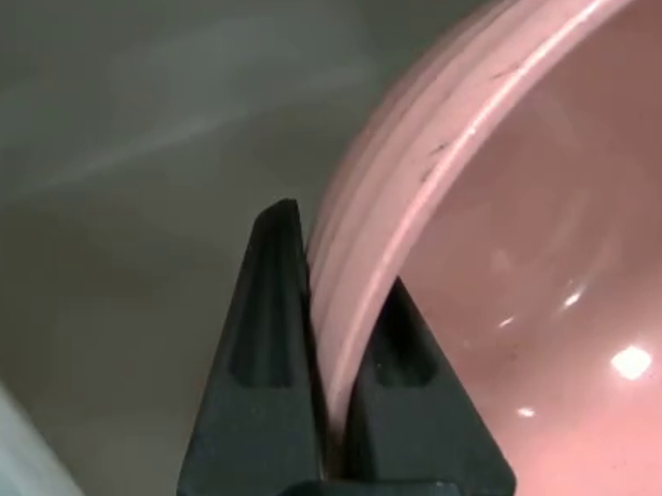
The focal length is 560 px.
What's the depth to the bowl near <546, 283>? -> roughly 171 mm
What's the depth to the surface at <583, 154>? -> roughly 154 mm
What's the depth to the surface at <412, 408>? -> roughly 79 mm
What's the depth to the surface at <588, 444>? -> roughly 166 mm
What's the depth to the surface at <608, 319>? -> roughly 172 mm
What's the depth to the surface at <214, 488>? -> roughly 64 mm
